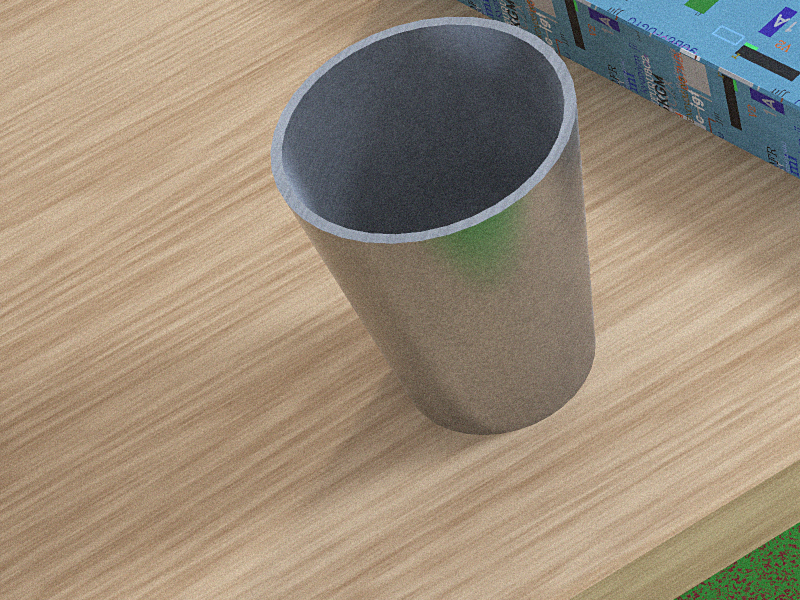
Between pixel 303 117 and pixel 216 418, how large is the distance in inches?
4.14

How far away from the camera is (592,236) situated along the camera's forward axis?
0.656 meters

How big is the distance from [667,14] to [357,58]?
11.6cm

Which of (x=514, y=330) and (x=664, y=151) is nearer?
(x=514, y=330)

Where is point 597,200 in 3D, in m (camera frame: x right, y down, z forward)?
(0.059, -0.030, 0.665)

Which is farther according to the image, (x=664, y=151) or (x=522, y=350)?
(x=664, y=151)

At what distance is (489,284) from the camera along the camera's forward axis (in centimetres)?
56.0

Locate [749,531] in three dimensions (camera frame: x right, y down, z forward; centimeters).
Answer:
(9.4, 6.2, 59.9)

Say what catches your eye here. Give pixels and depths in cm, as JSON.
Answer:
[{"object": "cup", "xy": [438, 161], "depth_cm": 62.0}]

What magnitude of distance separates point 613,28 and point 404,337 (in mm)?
143

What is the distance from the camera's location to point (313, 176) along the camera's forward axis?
0.591m

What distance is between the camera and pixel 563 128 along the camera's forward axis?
554 millimetres

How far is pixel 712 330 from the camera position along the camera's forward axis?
2.042 ft

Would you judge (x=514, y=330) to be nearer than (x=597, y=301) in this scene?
Yes

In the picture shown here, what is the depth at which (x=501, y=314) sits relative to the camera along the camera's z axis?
1.875 ft

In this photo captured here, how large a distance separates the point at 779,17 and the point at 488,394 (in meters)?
0.147

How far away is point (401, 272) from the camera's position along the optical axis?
1.815ft

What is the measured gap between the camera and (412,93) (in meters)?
0.604
